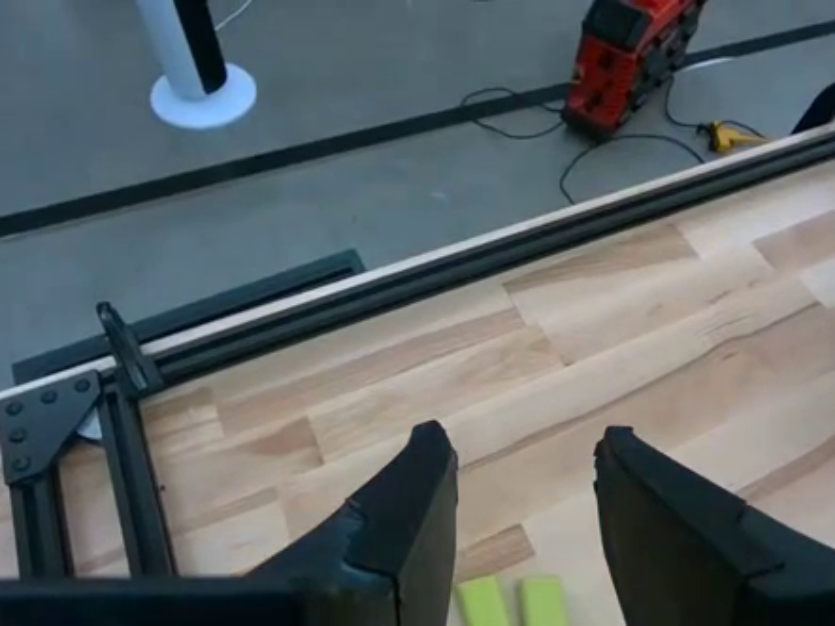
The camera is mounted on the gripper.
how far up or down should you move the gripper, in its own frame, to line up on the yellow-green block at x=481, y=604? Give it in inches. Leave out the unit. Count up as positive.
-8.3

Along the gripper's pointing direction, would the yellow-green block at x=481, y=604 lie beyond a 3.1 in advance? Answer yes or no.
yes

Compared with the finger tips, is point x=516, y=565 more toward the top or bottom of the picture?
bottom

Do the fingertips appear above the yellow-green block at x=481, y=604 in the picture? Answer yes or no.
yes

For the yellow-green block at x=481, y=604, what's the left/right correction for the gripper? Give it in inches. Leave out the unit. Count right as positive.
-0.2

